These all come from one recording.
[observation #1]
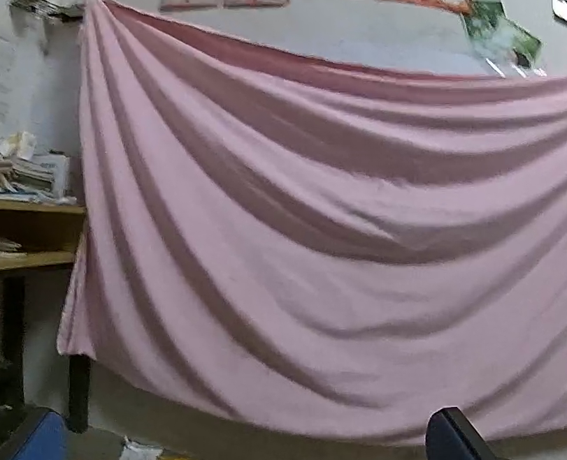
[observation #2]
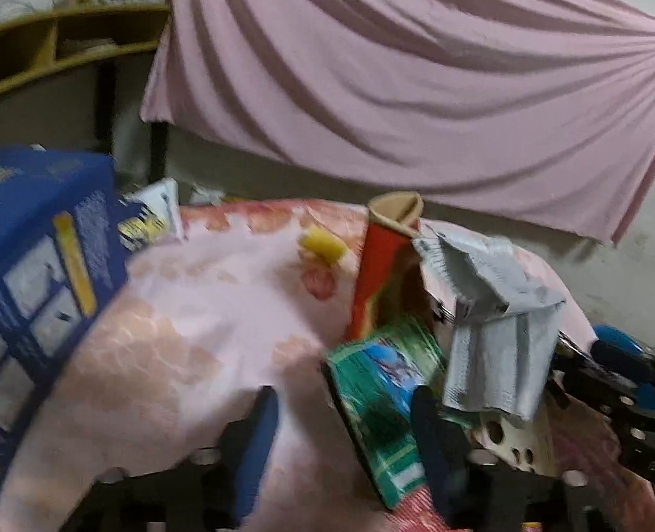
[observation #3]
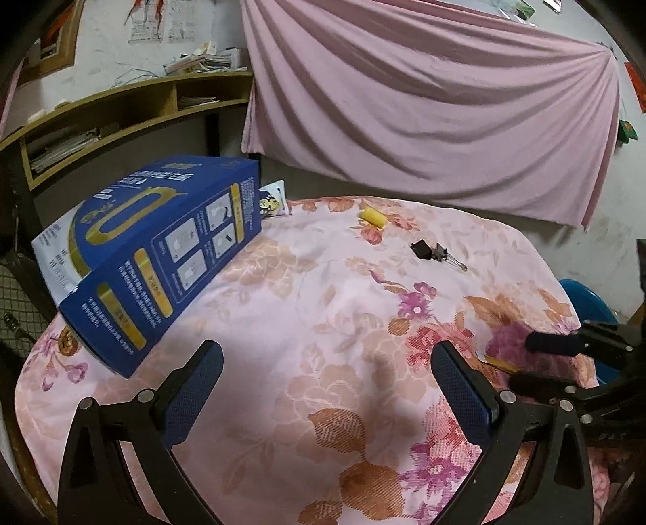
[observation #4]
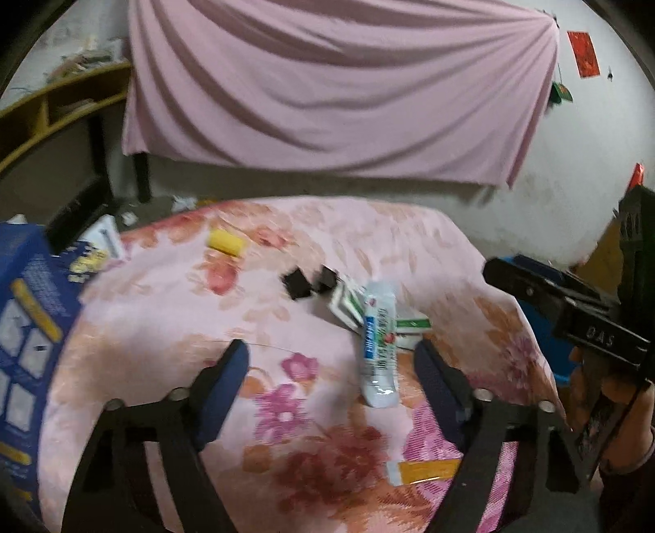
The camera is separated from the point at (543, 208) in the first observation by 0.975 m.
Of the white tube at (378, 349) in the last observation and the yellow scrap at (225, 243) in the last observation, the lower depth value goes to the white tube.
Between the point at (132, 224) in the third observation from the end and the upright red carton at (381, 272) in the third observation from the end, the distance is 0.143 m.
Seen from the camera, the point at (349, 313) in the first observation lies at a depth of 1.015 m.
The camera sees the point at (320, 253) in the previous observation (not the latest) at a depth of 0.210 m.
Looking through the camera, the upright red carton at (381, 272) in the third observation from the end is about 0.143 m away.
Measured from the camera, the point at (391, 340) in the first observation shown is 0.998 m away.
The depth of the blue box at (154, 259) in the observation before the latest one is 0.119 m.
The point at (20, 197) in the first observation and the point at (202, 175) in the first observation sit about 0.451 m from each other.
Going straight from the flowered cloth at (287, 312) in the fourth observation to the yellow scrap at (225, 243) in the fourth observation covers 0.077 m.
